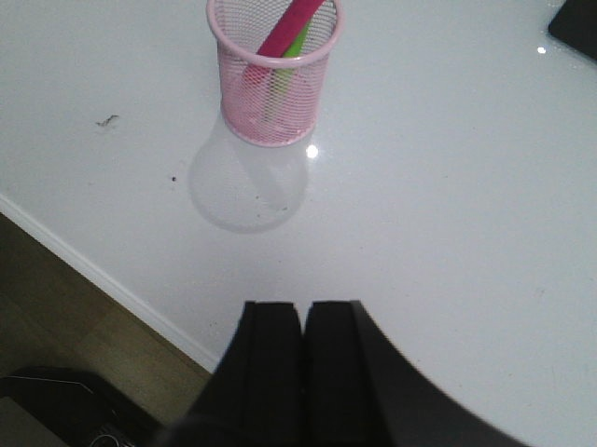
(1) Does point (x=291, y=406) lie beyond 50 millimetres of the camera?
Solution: Yep
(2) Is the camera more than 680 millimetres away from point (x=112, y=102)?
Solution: Nope
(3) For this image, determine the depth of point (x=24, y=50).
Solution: Roughly 390 millimetres
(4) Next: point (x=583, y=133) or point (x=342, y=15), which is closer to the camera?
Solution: Point (x=342, y=15)
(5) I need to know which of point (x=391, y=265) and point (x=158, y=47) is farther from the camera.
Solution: Point (x=158, y=47)
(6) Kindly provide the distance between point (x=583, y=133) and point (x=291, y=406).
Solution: Roughly 429 millimetres
